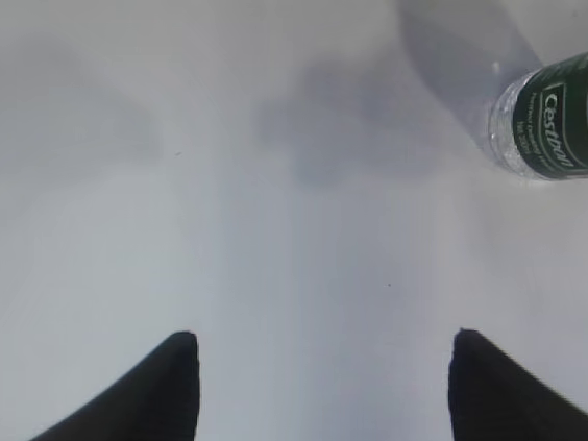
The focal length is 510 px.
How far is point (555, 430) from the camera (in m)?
0.079
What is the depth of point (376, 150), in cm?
27.9
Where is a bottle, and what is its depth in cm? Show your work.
Location: (571, 120)
Opposite edges: (568, 59), (573, 177)
Span in pixels = √((573 - 568)² + (177 - 59)²) = 118 px
True span ≈ 5.4 cm
Depth = focal length · true span / span in pixels = 510 · 5.4 / 118 = 23.3 cm
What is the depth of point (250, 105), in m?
0.263
